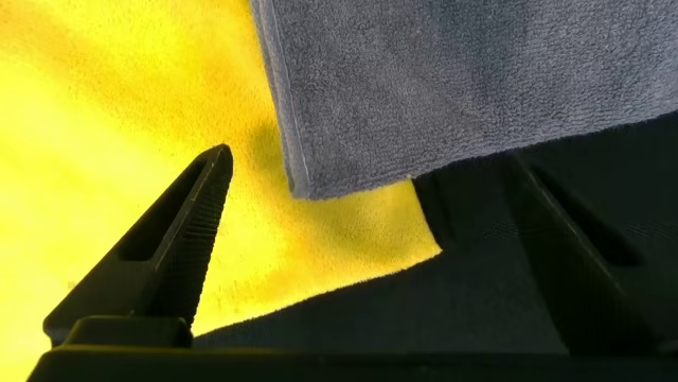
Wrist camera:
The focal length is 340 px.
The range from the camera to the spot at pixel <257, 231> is sixteen centimetres.
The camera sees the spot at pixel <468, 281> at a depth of eighteen centimetres.
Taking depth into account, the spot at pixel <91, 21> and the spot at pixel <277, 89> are eight centimetres apart.
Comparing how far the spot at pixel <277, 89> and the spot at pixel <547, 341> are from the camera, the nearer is the spot at pixel <277, 89>.
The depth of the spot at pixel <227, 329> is eighteen centimetres.
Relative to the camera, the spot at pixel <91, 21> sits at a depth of thirteen centimetres.
